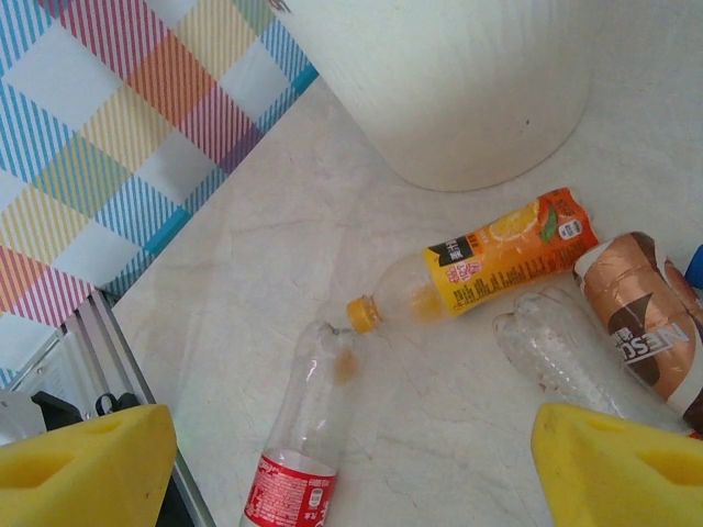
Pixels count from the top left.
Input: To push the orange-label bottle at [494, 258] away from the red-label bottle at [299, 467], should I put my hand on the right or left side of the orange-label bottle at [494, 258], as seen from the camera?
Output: left
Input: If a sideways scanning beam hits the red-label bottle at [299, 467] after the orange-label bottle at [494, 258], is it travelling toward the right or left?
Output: left
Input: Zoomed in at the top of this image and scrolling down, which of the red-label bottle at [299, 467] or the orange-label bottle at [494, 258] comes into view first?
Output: the orange-label bottle
